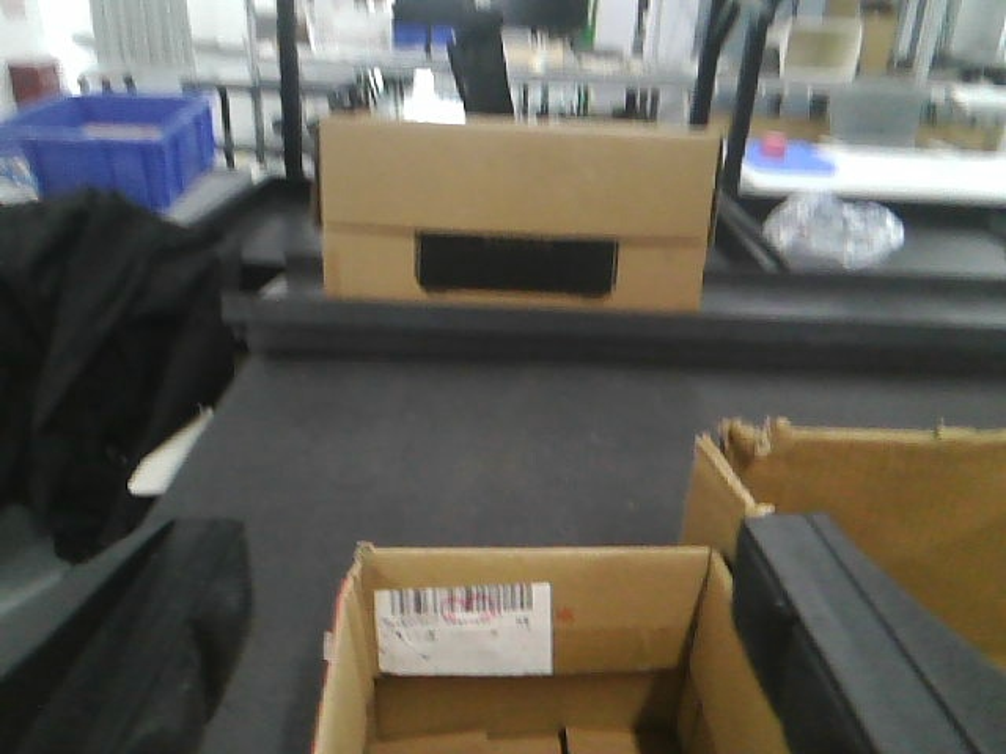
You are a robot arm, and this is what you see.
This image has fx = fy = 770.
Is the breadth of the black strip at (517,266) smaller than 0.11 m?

Yes

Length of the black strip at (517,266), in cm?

23.8 cm

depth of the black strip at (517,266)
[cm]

92.0 cm

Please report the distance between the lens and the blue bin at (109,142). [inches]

53.7 in

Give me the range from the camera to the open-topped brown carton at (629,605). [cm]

44.3 cm

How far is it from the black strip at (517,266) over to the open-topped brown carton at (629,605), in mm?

536 mm

